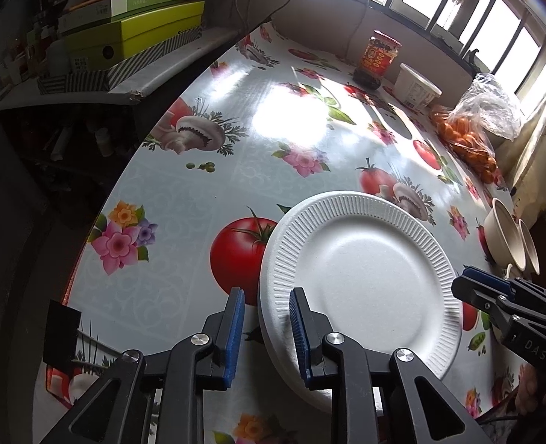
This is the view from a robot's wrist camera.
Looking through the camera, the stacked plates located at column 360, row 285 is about 15.3 cm away.
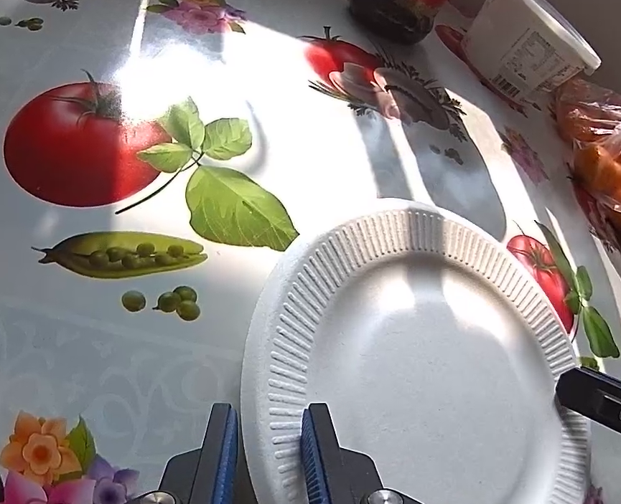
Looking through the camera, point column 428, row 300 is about 17.7 cm away.
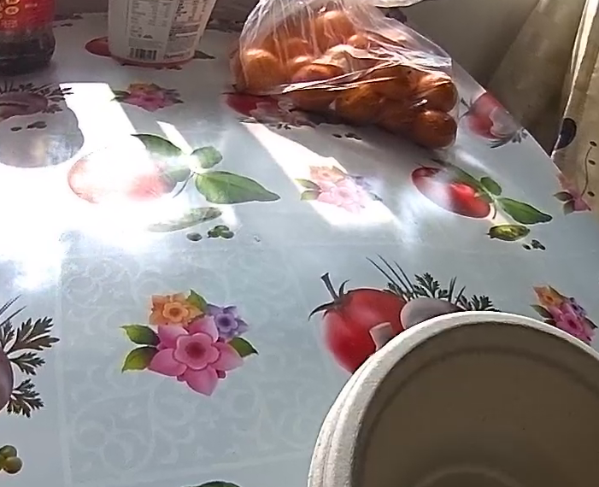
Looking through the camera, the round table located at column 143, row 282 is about 24.6 cm away.
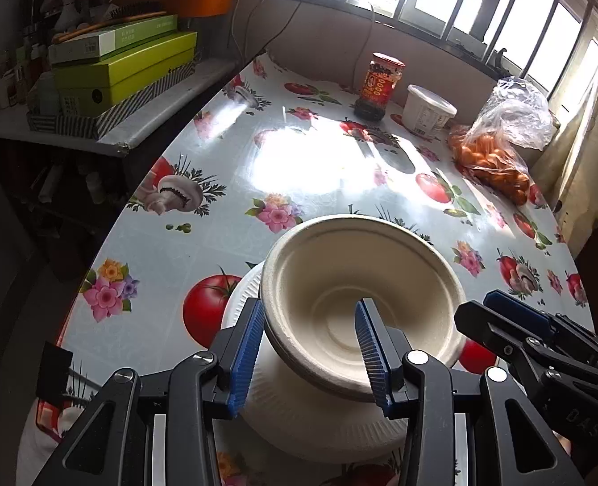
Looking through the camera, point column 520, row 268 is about 32.0 cm away.
